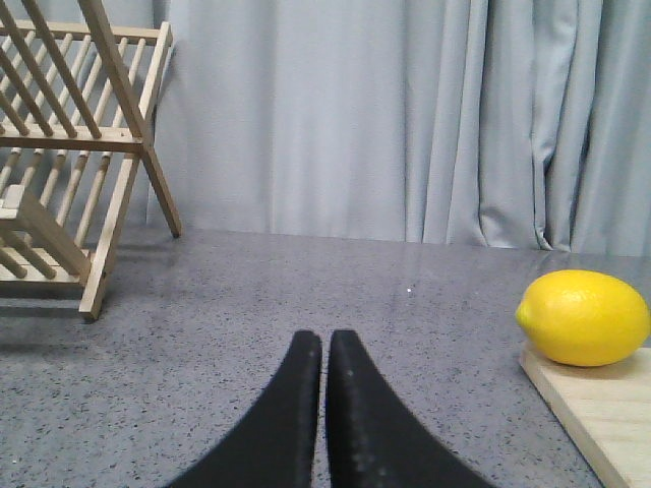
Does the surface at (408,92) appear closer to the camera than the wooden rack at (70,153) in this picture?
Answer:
no
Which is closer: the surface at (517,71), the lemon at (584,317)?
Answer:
the lemon at (584,317)
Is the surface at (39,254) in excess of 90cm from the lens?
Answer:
no
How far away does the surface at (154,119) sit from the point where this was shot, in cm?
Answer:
68.4cm
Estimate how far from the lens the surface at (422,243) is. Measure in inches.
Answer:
28.1in
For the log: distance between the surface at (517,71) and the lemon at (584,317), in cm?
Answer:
42.3cm
